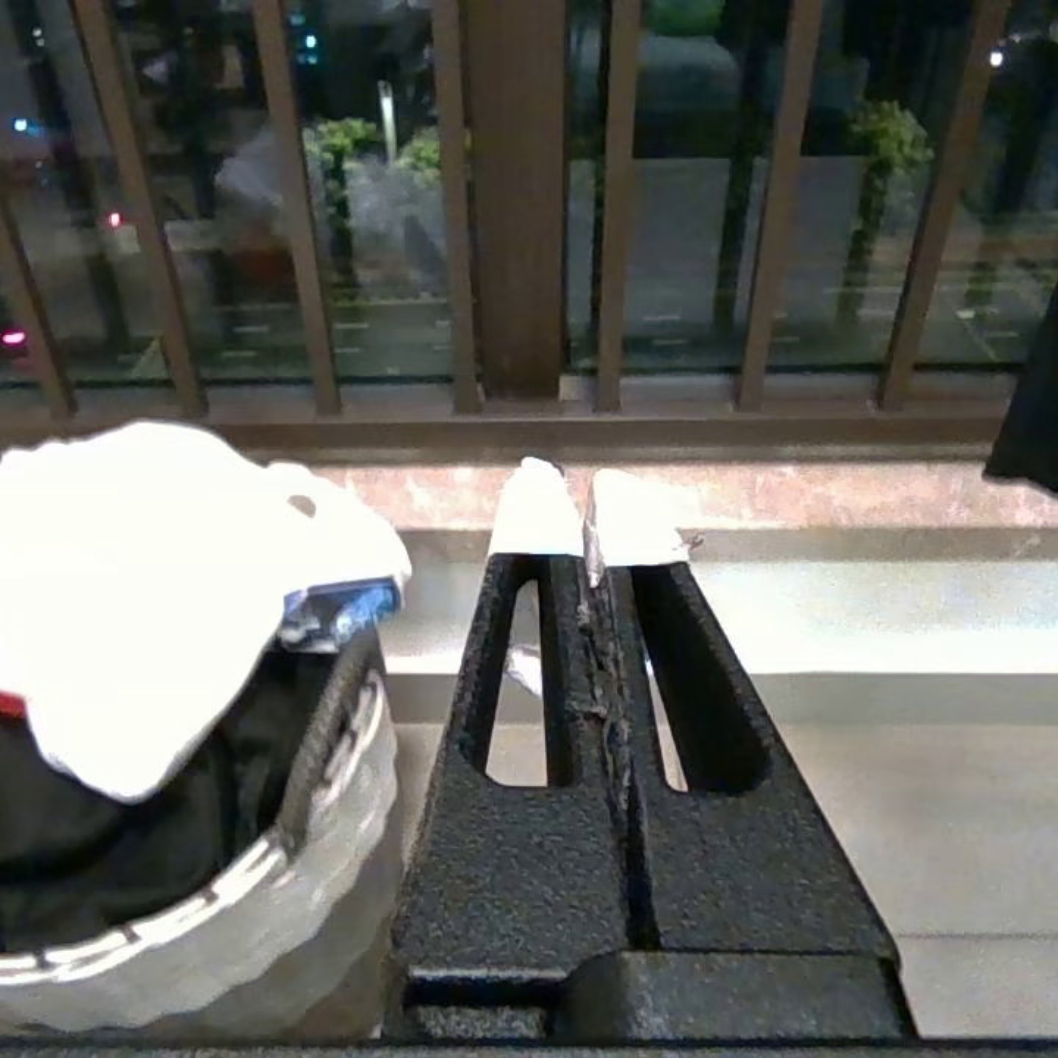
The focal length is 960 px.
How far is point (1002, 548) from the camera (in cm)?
83.1
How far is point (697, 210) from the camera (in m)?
0.775
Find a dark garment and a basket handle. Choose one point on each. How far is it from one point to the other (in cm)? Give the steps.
Dark garment: at (0, 861), depth ≈ 56.5 cm
Basket handle: at (359, 659), depth ≈ 54.8 cm
Offset in the image plane ≈ 24.8 cm
Depth offset = 56.5 - 54.8 = 1.7 cm
Distance = sqrt(offset in the image plane^2 + depth offset^2) = sqrt(24.8^2 + 1.7^2) = 24.9 cm
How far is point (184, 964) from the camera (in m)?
0.526
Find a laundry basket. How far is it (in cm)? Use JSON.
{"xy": [254, 960], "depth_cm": 57.4}
